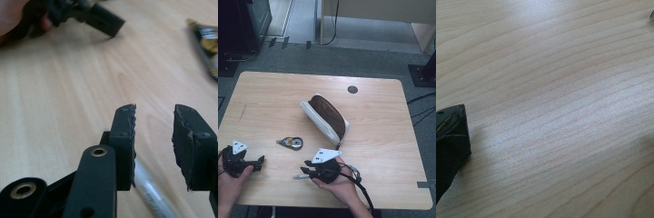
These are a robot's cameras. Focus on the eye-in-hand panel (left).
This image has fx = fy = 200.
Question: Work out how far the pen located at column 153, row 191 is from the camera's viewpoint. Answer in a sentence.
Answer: The z-distance from the camera to the pen located at column 153, row 191 is 5.0 inches.

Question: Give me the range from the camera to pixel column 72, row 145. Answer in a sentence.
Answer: The distance from the camera to pixel column 72, row 145 is 6.6 inches.

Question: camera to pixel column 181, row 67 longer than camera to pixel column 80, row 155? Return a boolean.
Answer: True

